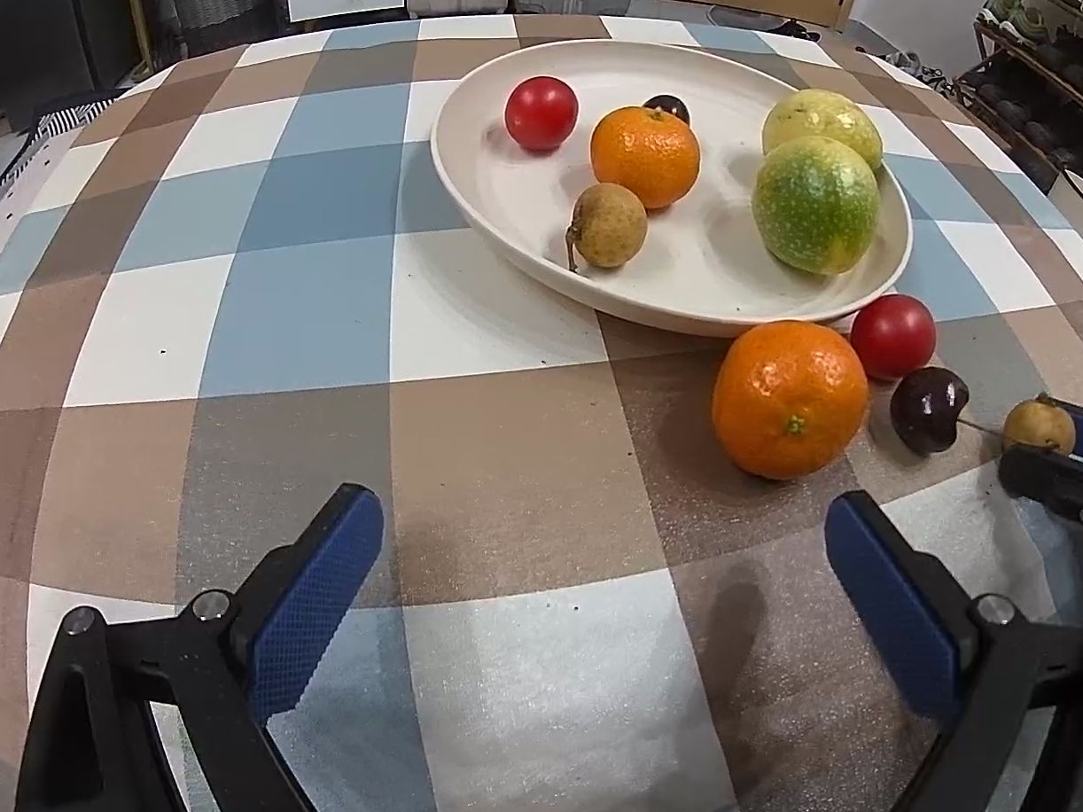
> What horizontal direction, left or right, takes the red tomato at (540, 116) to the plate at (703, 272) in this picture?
right
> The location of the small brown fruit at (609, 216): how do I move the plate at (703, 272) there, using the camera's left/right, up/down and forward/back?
3.4 centimetres to the left, 1.5 centimetres up, 2.2 centimetres back
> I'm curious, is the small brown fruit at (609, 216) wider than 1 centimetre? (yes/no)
yes
